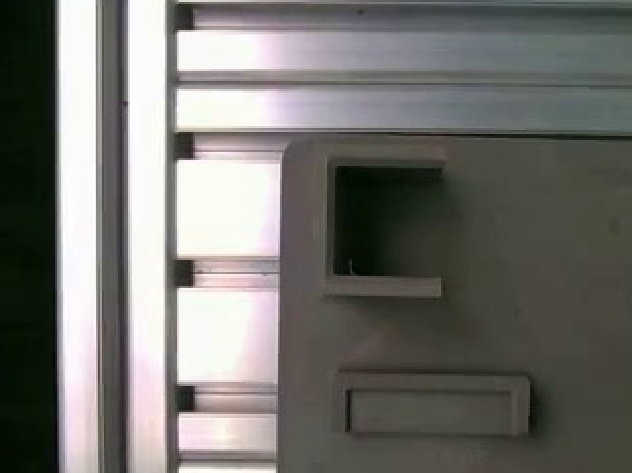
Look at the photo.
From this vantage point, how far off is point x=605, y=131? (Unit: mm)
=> 239
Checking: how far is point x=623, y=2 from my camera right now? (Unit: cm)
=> 24.0
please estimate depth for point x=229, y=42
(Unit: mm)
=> 252
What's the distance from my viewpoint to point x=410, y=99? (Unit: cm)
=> 24.6
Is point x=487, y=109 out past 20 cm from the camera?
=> Yes.
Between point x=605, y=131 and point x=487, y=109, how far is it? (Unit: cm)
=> 3.8
